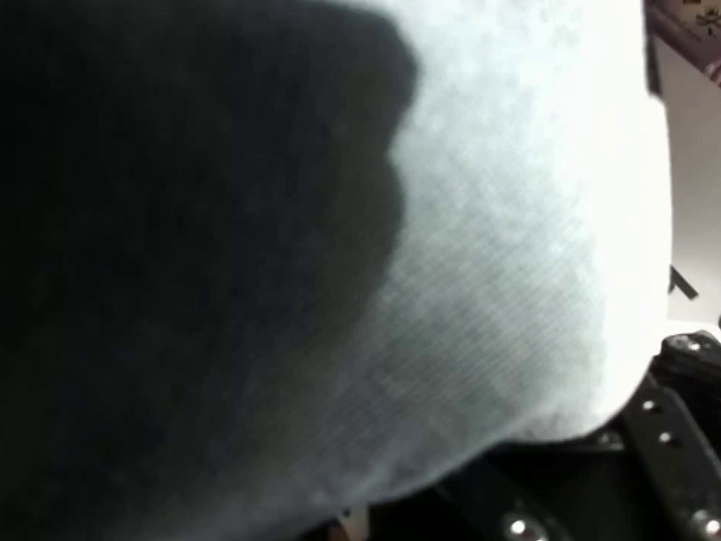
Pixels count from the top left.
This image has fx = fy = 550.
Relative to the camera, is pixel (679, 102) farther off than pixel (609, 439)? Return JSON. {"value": true}
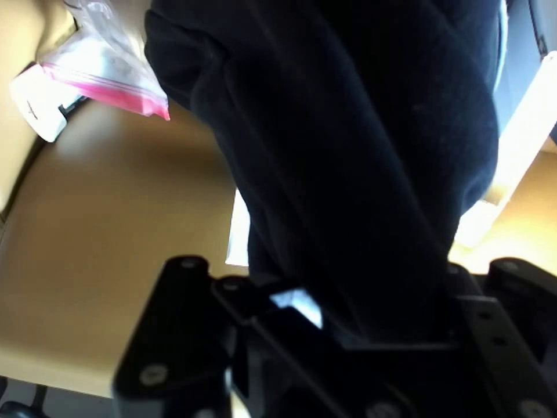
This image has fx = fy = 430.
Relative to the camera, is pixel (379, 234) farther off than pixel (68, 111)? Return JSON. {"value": false}
